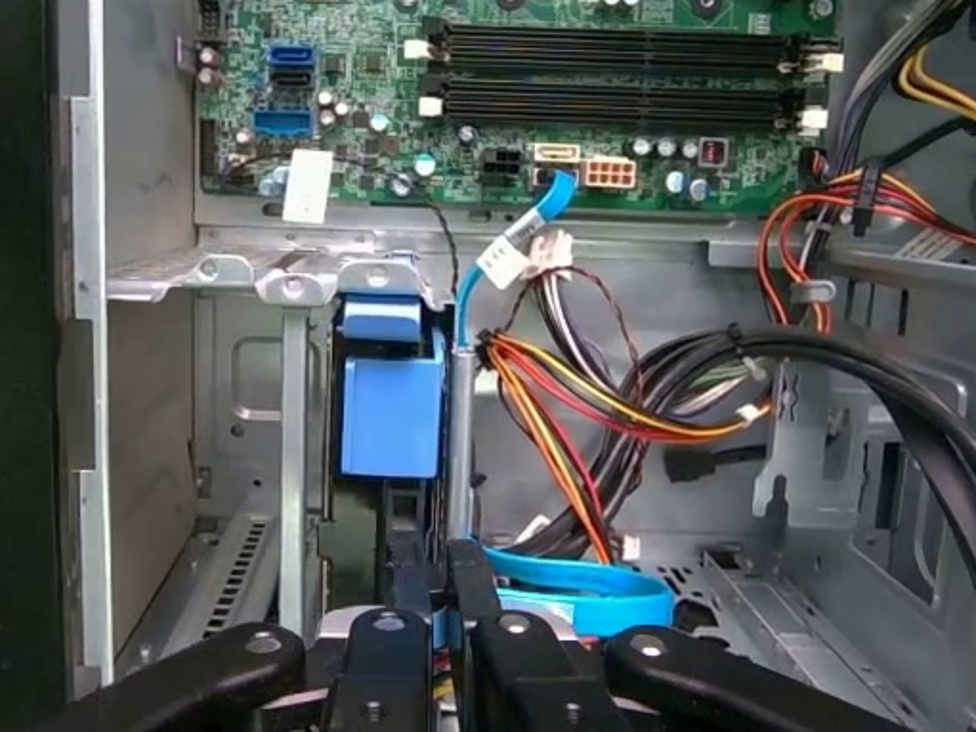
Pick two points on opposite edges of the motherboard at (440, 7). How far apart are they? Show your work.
True size ≈ 24.4 cm
Endpoints: (200, 3), (836, 16)
Apparent size = sqrt((836 - 200)^2 + (16 - 3)^2) = 636 px
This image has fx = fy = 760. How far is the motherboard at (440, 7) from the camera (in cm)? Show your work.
Distance = focal length * true size / apparent size = 760 * 24.4 / 636 = 29.2 cm
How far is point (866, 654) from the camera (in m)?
0.26
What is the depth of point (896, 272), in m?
0.24
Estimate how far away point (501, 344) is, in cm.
27.5
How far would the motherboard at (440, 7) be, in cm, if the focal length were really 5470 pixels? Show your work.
Distance = focal length * true size / apparent size = 5470 * 24.4 / 636 = 209.9 cm
